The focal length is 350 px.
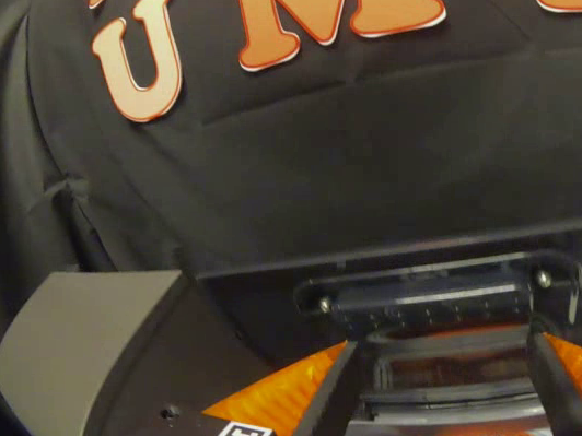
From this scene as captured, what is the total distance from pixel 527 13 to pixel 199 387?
0.78 meters

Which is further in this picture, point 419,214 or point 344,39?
point 419,214

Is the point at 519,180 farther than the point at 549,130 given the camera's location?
Yes

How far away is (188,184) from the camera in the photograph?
86.2cm

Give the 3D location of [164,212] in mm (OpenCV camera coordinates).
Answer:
(-371, -11, 959)

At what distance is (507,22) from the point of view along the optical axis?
434mm

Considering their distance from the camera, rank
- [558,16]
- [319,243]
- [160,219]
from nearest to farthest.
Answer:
[558,16], [319,243], [160,219]

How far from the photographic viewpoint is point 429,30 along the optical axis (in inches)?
19.45

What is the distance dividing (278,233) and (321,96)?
1.242ft

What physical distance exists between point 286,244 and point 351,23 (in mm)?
574

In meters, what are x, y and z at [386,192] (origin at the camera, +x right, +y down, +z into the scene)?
(0.195, -0.059, 0.700)

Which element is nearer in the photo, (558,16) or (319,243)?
(558,16)

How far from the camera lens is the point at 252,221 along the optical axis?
85.7 centimetres

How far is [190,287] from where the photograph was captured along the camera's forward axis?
0.34m

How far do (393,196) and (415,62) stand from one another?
310 mm

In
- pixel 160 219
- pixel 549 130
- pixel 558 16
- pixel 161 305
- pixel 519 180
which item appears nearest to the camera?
pixel 161 305

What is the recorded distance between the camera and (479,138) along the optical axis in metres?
0.57

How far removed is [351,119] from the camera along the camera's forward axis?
636 mm

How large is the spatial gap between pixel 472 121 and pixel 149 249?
1.01 m

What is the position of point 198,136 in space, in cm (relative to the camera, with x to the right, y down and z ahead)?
(-22.6, -20.0, 77.0)

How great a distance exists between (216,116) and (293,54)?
228mm

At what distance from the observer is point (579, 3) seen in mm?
353

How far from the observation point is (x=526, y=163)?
566 millimetres
